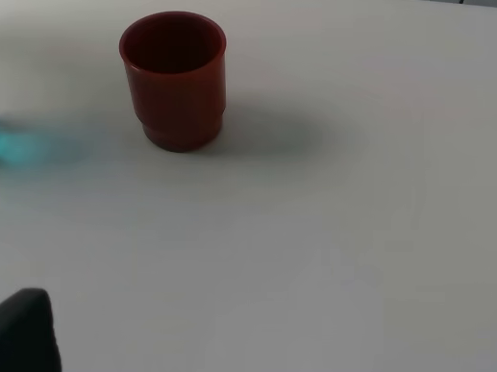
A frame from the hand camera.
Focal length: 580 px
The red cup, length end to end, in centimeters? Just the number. 10.4
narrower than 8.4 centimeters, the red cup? Yes
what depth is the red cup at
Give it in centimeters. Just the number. 45.3
